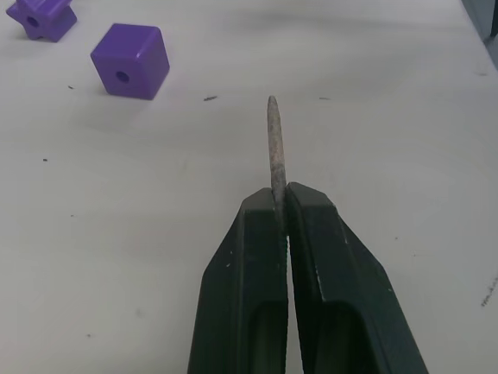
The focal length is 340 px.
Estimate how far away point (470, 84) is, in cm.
19.3
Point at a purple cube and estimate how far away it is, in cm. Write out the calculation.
Pixel: (130, 59)
Endpoints: (91, 58), (169, 64)
Size in pixels = √((169 - 91)² + (64 - 58)²) = 78 px
Physical size ≈ 4.2 cm
Distance from the camera = focal length × physical size / size in pixels = 340 × 4.2 / 78 = 18.3 cm
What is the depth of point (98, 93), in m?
0.20
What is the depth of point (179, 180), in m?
0.16
